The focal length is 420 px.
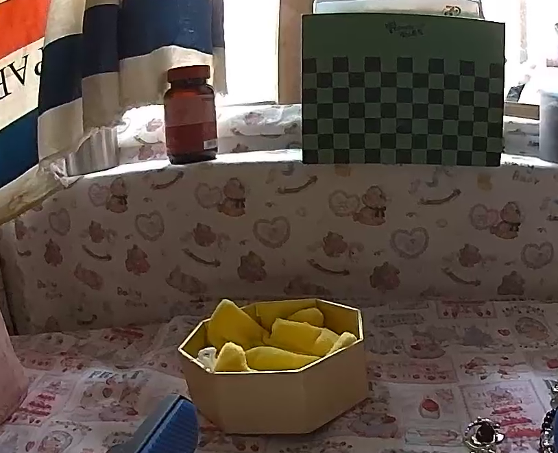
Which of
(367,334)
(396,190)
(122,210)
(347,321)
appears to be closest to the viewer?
(347,321)

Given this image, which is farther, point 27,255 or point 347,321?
point 27,255

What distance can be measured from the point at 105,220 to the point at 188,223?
101 mm

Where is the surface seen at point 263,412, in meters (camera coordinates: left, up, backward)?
(0.012, -0.101, -0.216)

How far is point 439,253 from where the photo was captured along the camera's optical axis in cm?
38.2

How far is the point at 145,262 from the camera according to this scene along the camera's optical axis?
0.443 metres

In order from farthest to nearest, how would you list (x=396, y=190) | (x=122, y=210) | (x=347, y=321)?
(x=122, y=210), (x=396, y=190), (x=347, y=321)

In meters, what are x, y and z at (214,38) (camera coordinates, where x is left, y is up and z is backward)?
(0.080, 0.210, -0.437)

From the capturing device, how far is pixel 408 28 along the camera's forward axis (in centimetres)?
31.0

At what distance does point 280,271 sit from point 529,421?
271 millimetres

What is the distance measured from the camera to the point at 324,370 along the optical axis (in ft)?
0.717

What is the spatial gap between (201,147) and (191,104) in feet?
0.152

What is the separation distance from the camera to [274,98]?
21.46 inches

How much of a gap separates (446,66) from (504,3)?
0.698 m

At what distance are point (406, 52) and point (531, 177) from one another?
0.553 feet

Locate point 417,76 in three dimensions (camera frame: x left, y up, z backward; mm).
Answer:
(-109, 127, -321)

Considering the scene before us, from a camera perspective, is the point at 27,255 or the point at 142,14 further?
the point at 27,255

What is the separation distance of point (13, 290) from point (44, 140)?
247 mm

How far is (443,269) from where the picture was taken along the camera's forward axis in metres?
0.386

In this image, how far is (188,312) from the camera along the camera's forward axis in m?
0.414

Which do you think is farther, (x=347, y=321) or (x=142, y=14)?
(x=142, y=14)

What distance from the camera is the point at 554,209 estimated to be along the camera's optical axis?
1.134 ft

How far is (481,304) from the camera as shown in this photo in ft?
1.113
